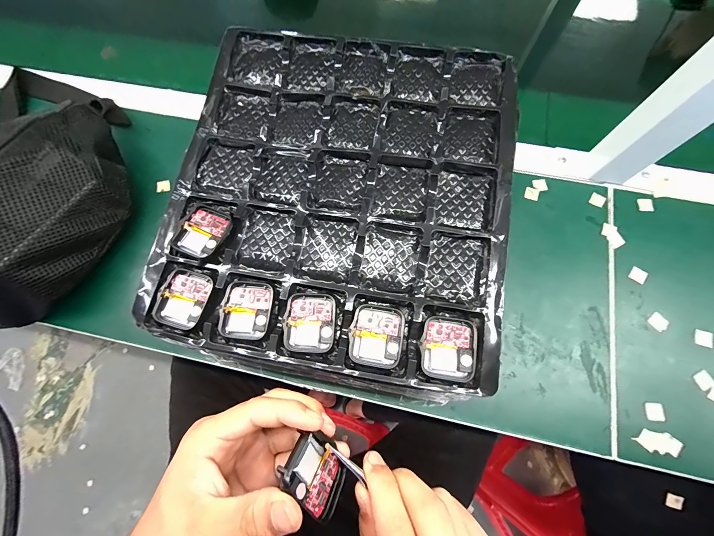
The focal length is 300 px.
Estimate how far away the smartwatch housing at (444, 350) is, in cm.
21.4
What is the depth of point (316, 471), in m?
0.17
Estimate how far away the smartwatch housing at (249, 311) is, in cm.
22.7
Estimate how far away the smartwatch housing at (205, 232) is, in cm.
24.2
